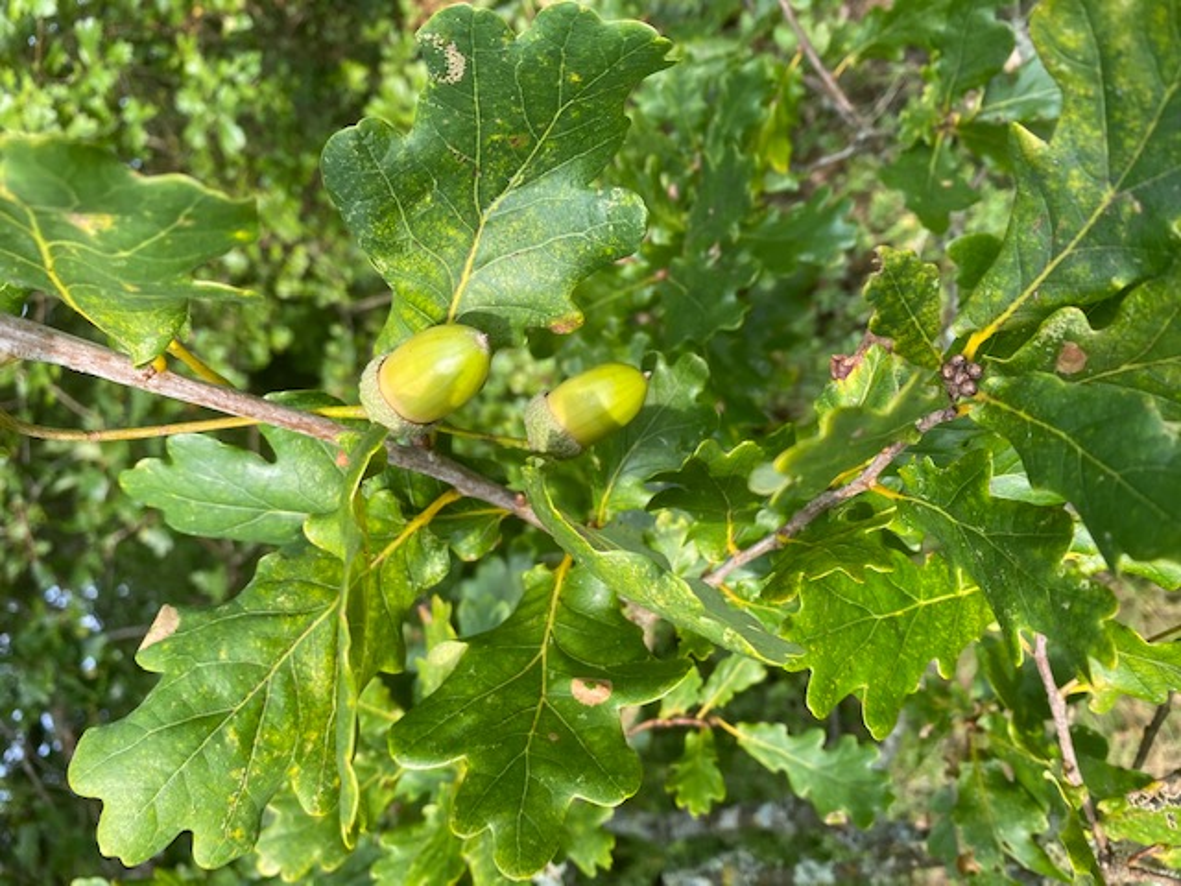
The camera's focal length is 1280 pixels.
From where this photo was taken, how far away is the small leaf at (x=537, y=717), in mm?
245
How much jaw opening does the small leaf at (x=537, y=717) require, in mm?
53
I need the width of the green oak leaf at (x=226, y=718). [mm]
46
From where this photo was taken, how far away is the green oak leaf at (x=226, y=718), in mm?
237
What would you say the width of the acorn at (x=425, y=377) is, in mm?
14
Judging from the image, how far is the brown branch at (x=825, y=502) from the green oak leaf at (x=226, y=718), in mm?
118
